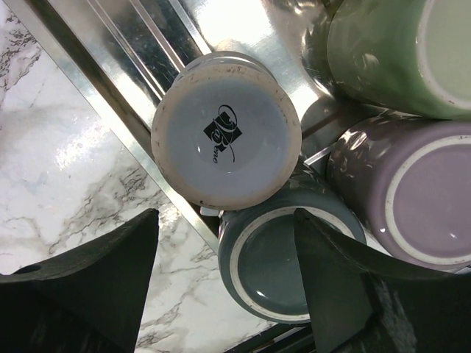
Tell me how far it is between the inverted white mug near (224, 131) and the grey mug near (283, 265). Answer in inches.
3.2 inches
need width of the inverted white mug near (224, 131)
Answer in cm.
6.6 centimeters
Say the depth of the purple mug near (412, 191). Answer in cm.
14.8 centimeters
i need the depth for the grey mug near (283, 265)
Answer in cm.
16.0 centimeters
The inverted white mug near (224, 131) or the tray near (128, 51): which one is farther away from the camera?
The tray
